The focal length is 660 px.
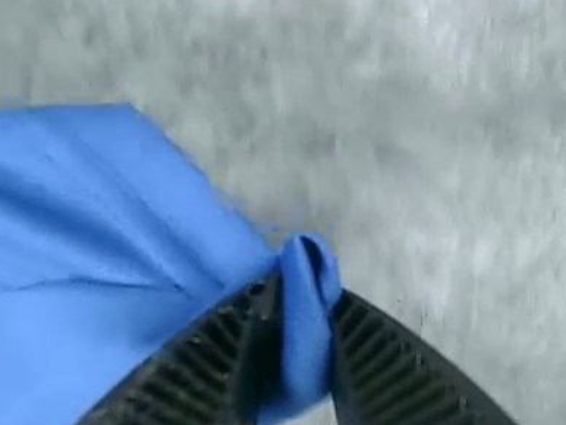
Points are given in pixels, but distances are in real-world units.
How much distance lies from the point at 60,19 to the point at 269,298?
0.113 metres

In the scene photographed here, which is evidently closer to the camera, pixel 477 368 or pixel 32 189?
pixel 32 189

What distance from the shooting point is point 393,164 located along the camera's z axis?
0.638 ft

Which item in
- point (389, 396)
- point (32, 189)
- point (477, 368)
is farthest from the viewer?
point (477, 368)

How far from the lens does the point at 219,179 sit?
200mm

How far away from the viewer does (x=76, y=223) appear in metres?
0.163

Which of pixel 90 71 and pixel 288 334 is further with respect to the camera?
pixel 90 71

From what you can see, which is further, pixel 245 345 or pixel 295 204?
pixel 295 204

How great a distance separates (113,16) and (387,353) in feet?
0.427

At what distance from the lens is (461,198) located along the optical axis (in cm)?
19.4

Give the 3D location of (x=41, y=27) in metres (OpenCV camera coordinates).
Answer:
(-0.067, -0.052, 0.194)

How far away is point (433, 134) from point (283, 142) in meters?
0.044

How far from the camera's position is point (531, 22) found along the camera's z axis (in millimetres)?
182

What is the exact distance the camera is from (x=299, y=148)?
0.196 meters

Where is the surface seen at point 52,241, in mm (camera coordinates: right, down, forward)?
(-54, 7, 162)

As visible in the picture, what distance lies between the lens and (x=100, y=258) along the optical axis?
0.162m

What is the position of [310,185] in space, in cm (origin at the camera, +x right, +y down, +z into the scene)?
(0.8, -0.8, 19.8)

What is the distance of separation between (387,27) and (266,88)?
3.9 centimetres

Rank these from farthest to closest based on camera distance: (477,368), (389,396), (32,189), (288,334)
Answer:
(477,368), (32,189), (288,334), (389,396)

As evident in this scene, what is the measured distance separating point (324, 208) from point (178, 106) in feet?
0.171

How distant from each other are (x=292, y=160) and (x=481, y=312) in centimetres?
7.5

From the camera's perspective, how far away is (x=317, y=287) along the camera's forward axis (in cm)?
13.2

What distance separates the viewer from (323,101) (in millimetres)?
192
